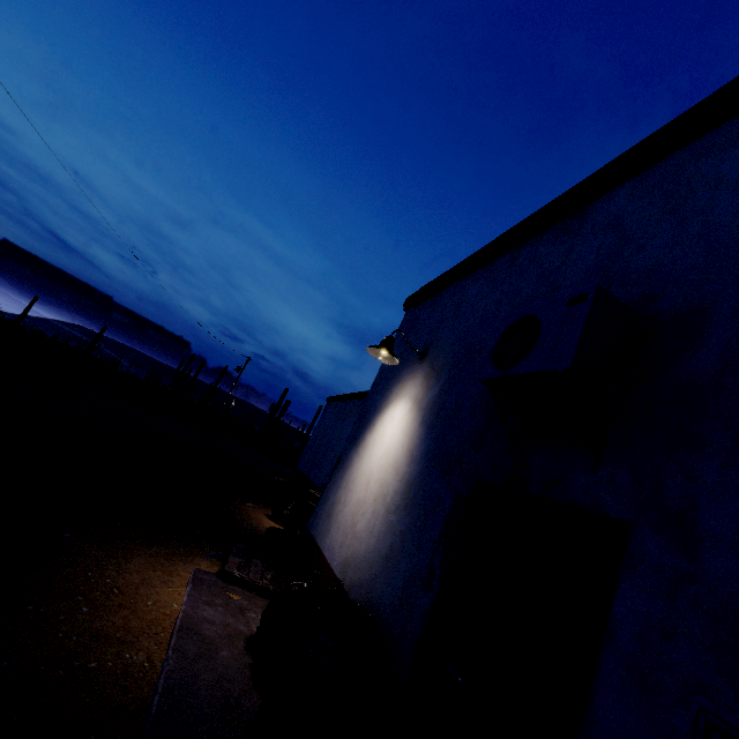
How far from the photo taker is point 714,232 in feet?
6.66

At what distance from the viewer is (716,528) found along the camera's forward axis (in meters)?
1.41

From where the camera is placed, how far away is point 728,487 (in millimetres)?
1437

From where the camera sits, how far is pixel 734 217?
197cm

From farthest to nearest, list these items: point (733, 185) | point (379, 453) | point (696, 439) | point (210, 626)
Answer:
1. point (379, 453)
2. point (210, 626)
3. point (733, 185)
4. point (696, 439)

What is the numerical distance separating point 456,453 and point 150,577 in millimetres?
3477

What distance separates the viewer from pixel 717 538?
4.56 feet

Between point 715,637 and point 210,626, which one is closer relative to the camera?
point 715,637

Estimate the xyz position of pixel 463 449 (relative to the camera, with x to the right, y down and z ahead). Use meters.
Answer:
(0.79, 0.67, 3.10)

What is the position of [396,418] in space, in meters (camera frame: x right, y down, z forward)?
(0.34, 0.62, 4.70)

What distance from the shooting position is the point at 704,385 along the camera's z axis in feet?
5.55

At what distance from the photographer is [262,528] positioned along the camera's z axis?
24.8 ft

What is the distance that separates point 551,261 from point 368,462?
10.2 ft

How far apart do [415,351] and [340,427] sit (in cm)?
833

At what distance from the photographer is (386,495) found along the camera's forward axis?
3.91 metres

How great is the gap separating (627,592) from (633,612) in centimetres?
7

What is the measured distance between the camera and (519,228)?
13.3 feet

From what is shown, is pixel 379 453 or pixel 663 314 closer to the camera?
pixel 663 314

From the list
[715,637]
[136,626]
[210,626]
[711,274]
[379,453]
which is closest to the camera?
[715,637]

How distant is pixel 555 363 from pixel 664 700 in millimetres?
1386

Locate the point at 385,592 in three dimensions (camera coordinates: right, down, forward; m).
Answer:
(0.13, 1.86, 3.08)

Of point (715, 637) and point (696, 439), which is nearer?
point (715, 637)

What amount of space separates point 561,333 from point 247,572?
202 inches
